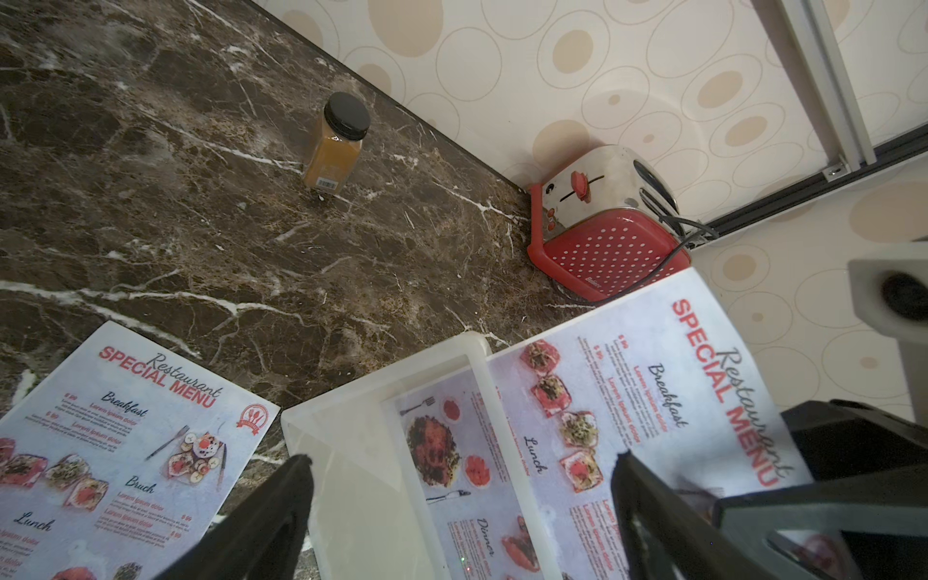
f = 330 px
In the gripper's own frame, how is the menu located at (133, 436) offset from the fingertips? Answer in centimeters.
Left by 23.6 cm, down by 10.6 cm, forward by 10.2 cm.
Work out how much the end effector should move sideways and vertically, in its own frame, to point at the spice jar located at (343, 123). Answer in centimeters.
Left by 11.1 cm, up by 8.0 cm.
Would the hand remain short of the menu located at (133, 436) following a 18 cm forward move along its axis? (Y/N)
N.
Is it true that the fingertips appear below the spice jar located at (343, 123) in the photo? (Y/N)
Y.
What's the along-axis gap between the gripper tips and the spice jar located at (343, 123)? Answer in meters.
About 0.283 m.
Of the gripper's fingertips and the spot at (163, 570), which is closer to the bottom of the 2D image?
The spot at (163, 570).
